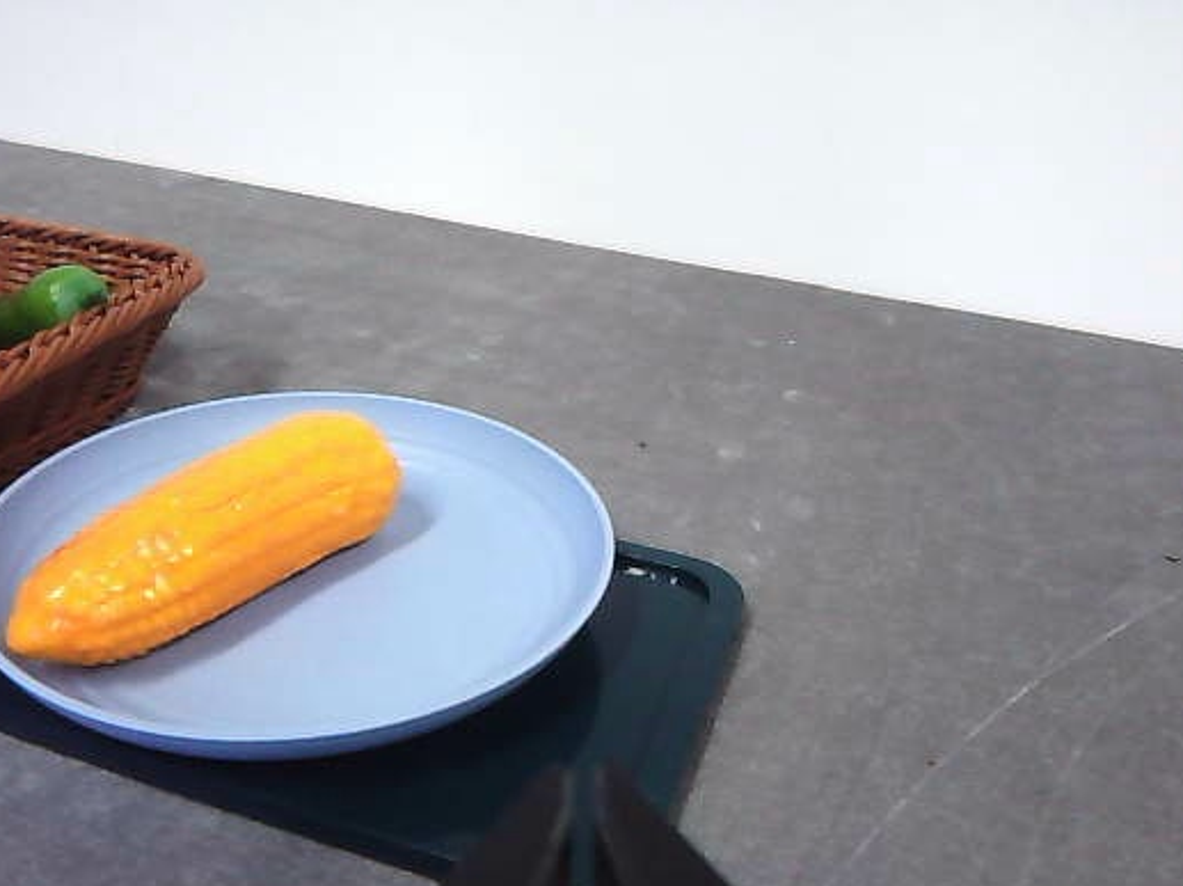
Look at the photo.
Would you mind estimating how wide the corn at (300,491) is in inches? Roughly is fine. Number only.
2
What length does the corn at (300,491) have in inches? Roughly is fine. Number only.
5
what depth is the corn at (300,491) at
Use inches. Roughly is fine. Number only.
13
